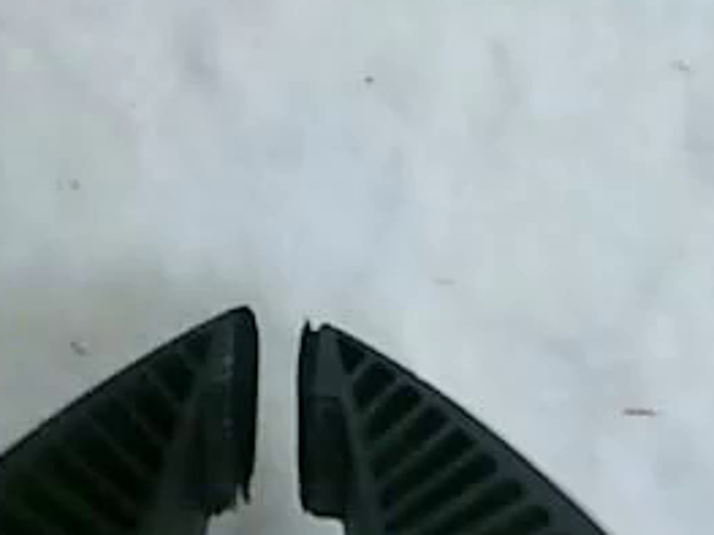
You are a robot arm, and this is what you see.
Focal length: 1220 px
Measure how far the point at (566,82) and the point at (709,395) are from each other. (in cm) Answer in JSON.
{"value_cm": 4.8}

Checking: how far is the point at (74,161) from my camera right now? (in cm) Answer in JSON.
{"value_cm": 17.2}

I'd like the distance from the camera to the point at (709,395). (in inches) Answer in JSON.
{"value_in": 6.7}

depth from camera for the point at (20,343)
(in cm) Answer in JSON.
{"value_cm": 16.8}

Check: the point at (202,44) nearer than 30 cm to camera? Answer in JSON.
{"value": true}

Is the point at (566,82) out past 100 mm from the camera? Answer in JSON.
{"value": true}

